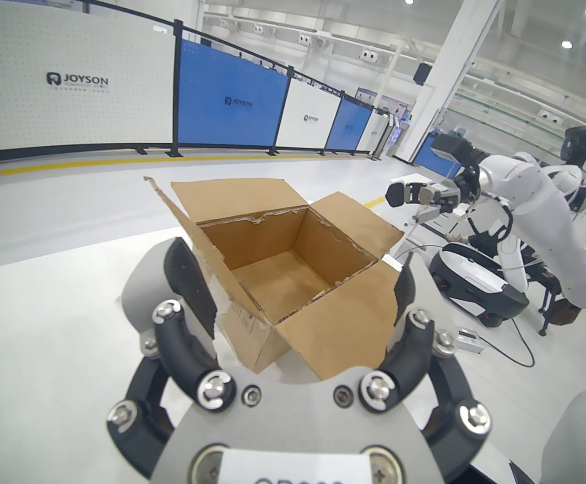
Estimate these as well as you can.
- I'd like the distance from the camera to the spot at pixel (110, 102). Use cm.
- 171.0 cm
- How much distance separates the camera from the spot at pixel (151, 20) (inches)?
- 62.2 in
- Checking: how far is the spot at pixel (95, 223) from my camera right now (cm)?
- 129.3 cm
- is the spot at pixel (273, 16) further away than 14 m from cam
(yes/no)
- no
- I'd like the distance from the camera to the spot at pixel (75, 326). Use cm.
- 33.9 cm
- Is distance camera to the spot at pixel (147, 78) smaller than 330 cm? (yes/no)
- yes
